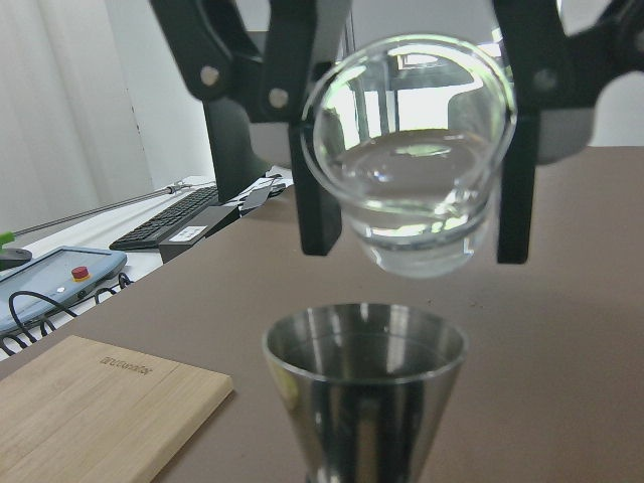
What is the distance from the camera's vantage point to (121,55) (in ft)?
6.964

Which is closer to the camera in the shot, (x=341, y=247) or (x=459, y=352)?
(x=459, y=352)

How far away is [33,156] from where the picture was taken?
8.032 ft

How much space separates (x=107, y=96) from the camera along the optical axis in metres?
2.220

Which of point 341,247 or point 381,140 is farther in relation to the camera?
point 341,247

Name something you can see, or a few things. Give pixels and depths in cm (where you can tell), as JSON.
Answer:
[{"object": "glass", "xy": [408, 171]}, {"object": "jigger", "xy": [364, 391], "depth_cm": 13.7}]

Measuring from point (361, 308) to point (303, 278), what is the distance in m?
0.455

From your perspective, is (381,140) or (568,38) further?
(381,140)

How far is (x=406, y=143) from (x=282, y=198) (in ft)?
2.990

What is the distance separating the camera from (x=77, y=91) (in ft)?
7.412

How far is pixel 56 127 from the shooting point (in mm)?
2315

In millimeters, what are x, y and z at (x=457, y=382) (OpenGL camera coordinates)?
(125, -129, -435)

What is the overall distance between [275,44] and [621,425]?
403 millimetres

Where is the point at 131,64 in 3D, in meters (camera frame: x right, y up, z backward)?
(-0.891, 0.836, -2.178)

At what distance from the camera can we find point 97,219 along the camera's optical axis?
135.4 cm

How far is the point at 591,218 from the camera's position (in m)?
0.737

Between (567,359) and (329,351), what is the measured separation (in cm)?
34.3

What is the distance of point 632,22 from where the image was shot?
0.098 m
